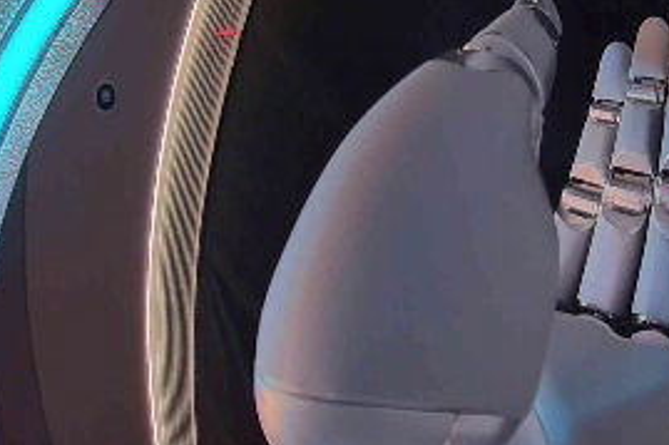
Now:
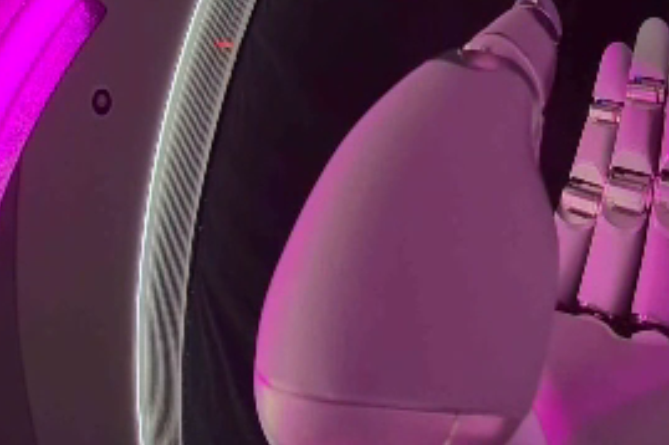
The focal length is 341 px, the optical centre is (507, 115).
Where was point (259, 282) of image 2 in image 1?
[268, 267]
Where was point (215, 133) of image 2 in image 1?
[219, 123]
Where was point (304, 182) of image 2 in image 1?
[310, 166]
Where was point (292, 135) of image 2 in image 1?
[296, 120]
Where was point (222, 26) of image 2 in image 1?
[223, 16]
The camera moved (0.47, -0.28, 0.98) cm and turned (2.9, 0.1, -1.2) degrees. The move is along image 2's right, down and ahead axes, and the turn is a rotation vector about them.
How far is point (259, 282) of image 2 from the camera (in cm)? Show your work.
Same point in image 1: (268, 267)
Lens distortion: too large to triangulate
Estimated depth ≈ 78.8 cm
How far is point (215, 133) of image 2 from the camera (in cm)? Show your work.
Same point in image 1: (219, 123)
Lens distortion: too large to triangulate
Estimated depth ≈ 99.4 cm
